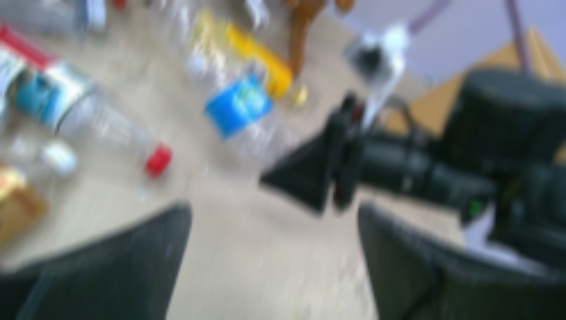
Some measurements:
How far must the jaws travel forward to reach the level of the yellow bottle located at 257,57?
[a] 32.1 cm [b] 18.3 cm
a
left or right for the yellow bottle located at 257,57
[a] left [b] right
a
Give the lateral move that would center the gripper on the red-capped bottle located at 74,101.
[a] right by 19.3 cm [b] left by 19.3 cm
b
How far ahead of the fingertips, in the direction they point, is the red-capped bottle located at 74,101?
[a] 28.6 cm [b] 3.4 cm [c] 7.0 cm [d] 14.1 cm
d
